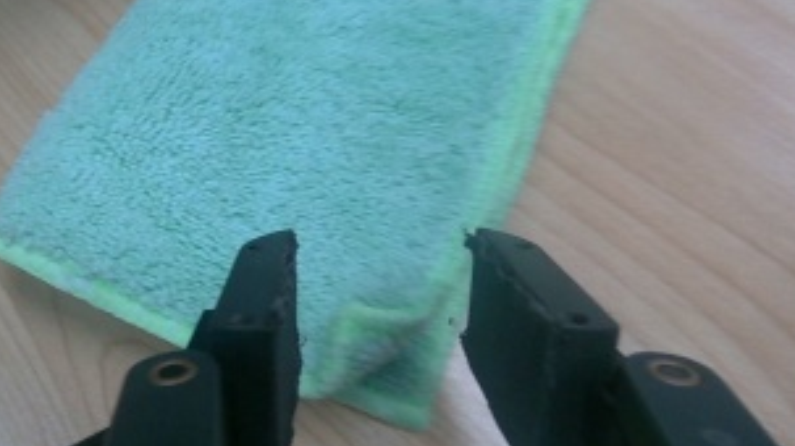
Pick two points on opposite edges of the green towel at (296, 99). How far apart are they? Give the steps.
Real size ≈ 13.4 cm
Opposite edges: (114, 29), (518, 185)
Size in the image = sqrt((518 - 114)^2 + (185 - 29)^2) = 433 px
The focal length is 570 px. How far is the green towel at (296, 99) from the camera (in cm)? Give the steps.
Distance from the camera = focal length * real size / size in the image = 570 * 13.4 / 433 = 17.6 cm
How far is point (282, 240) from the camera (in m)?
0.098
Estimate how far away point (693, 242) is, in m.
0.148
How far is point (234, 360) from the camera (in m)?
0.073
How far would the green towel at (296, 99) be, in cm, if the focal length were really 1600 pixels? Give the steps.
Distance from the camera = focal length * real size / size in the image = 1600 * 13.4 / 433 = 49.5 cm
